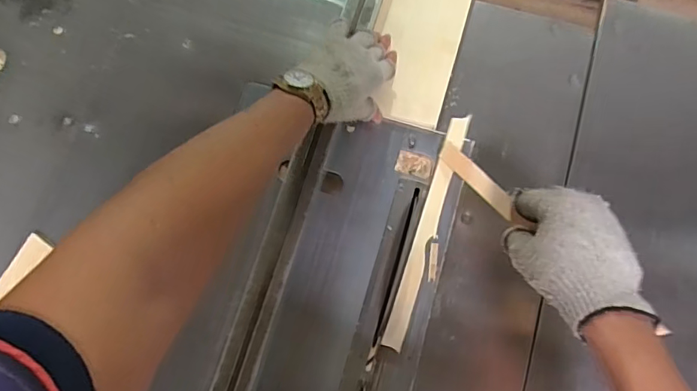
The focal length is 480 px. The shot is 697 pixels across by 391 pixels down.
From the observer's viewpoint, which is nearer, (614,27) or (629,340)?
(629,340)

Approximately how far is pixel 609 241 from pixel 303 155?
0.310 metres

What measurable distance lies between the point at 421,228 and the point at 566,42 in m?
0.305

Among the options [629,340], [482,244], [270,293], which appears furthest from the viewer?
[482,244]

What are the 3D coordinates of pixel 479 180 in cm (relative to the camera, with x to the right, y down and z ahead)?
(14.1, -1.6, 51.3)

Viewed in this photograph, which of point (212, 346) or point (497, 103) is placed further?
point (497, 103)

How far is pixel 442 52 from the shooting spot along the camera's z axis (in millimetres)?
589

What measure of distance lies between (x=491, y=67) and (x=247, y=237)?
366mm

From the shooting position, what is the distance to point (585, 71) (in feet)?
1.927

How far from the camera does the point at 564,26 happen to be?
1.995 ft

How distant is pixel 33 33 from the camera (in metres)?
0.605

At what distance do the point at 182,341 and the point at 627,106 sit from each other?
58.2cm

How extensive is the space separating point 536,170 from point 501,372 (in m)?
0.232

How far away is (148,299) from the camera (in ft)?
0.801

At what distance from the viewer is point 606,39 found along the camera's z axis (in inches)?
23.48

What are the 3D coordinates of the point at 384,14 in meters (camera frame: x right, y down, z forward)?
(0.046, -0.231, 0.606)

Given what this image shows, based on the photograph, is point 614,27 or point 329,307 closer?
point 329,307

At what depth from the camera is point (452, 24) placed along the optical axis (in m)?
0.601

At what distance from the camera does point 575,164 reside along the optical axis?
0.565 metres

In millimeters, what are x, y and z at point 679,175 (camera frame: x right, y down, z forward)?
(385, -23, 554)

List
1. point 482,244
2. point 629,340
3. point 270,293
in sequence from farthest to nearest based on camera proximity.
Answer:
point 482,244 → point 270,293 → point 629,340

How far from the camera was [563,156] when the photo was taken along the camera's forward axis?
0.567 metres

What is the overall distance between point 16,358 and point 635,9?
0.723 m
